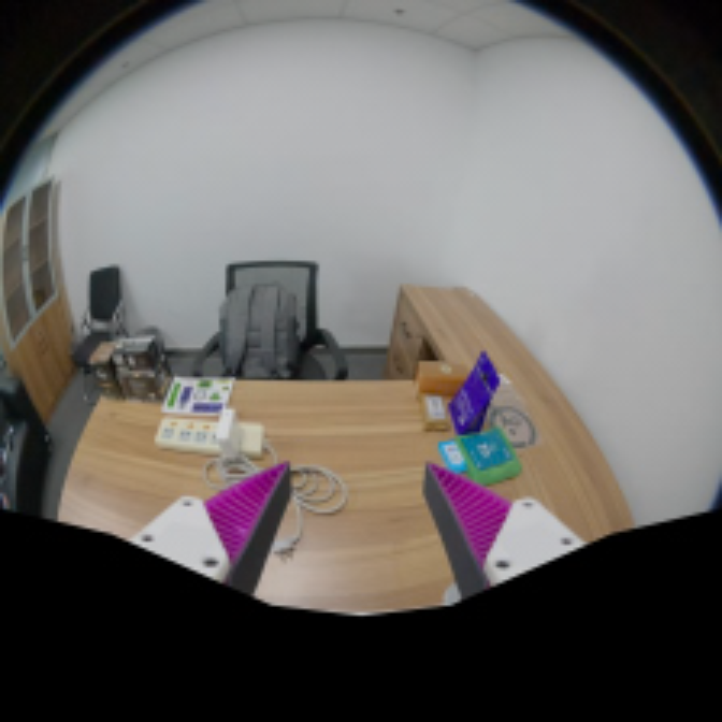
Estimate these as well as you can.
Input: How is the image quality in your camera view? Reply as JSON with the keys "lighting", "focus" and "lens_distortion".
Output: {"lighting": "bright and even indoor light", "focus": "slightly soft, with fine details blurred", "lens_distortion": "strong fisheye with black borders"}
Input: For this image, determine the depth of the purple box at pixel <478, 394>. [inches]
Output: 24.5 inches
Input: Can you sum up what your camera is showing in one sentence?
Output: My two gripper fingers reach over a wooden desk holding a power strip, a white cable and some small packages, with a backpack on an office chair behind it in a white-walled room.
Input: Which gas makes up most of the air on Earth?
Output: Nitrogen
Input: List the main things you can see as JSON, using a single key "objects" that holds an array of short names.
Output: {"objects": ["wooden desk", "power strip", "coiled white cable", "office chair", "grey backpack", "purple box", "green and teal package", "wooden side cabinet", "tall cabinet with glass doors", "gripper fingers"]}
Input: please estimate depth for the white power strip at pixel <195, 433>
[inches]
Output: 20.8 inches
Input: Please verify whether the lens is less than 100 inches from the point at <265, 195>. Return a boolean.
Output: true
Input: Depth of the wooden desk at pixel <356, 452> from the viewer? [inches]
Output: 23.5 inches
